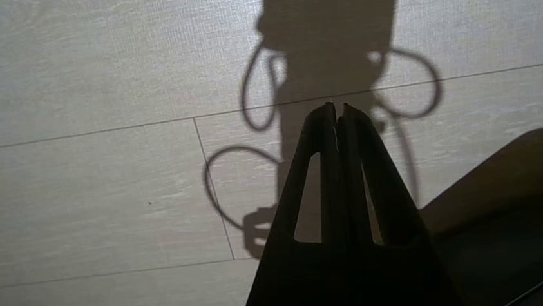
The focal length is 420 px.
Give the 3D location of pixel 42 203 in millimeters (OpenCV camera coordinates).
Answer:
(-279, 61, 534)

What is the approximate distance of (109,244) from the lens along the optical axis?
554 mm

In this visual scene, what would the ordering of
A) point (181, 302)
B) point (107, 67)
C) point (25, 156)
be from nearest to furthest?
point (107, 67) < point (25, 156) < point (181, 302)

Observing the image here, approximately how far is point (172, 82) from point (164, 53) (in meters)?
0.03

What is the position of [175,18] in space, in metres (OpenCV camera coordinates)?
(-0.095, -0.135, 0.421)

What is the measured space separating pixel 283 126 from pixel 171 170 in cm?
14.3

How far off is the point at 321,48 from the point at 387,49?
0.07 m

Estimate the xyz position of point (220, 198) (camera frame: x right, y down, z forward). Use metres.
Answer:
(-0.060, 0.054, 0.510)

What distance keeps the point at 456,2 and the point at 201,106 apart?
0.28 metres

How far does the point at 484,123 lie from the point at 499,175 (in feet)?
0.24

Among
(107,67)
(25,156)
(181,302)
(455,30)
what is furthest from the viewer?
(181,302)

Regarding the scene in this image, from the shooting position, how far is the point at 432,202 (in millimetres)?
492

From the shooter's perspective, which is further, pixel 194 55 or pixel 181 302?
pixel 181 302

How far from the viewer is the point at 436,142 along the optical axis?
18.01 inches

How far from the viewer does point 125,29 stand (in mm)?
431

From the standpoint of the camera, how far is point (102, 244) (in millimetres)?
556

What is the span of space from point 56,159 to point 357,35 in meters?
0.37

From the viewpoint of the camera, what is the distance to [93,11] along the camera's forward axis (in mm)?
426

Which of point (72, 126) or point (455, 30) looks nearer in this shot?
point (455, 30)

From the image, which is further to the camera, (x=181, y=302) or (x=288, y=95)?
(x=181, y=302)

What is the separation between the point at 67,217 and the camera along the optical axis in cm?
54.1

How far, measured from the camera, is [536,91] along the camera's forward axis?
0.42 meters

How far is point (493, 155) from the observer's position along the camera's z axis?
46.0 cm
